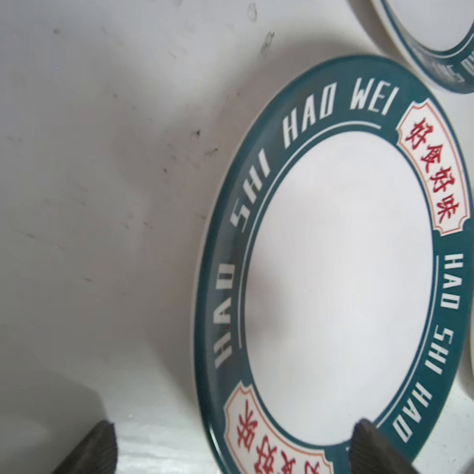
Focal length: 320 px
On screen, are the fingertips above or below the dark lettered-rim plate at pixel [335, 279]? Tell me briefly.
The fingertips appear below the dark lettered-rim plate at pixel [335, 279] in the photo.
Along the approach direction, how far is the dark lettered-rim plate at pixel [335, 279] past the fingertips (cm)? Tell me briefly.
6.3cm forward.
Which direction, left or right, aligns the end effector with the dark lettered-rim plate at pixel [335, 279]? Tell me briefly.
Should be right.
